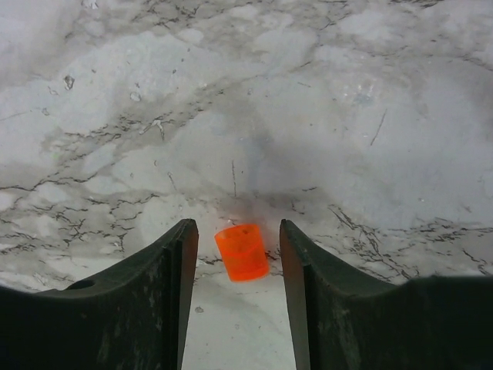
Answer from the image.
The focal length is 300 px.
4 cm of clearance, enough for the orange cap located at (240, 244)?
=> yep
